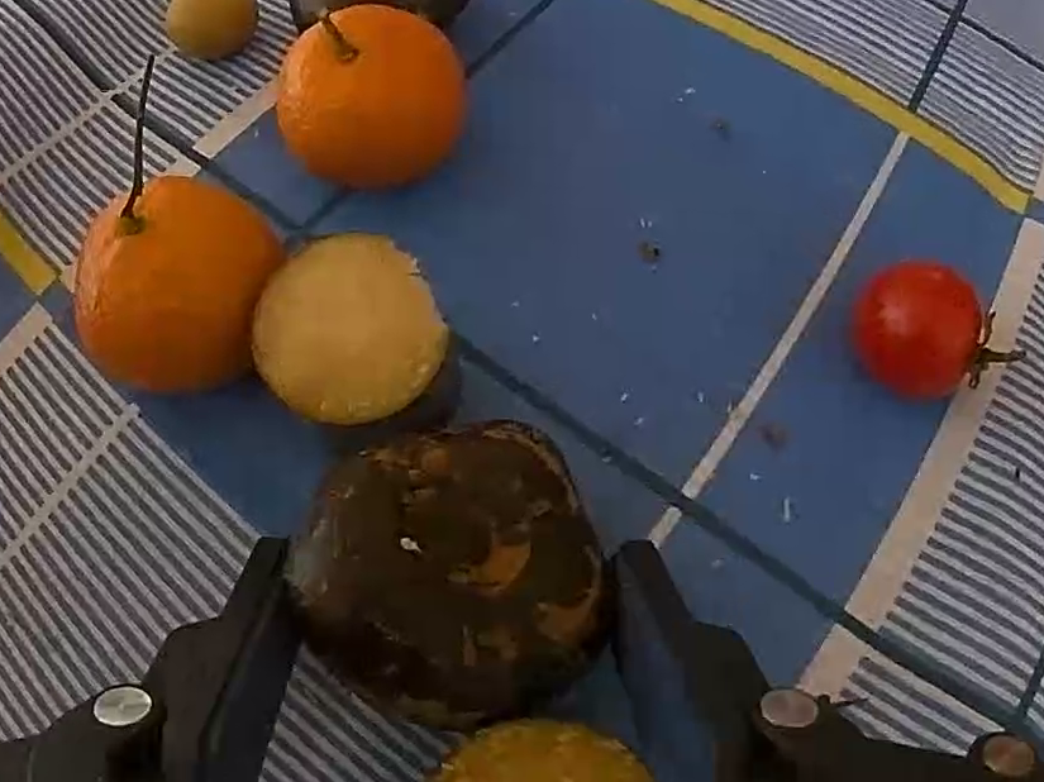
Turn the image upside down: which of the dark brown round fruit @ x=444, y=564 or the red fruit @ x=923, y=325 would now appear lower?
the red fruit
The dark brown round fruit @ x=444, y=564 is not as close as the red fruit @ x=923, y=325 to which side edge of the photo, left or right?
right
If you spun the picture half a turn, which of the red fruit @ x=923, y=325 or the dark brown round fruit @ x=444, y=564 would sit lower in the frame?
the red fruit
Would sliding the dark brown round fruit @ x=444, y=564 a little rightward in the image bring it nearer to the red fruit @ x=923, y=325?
yes
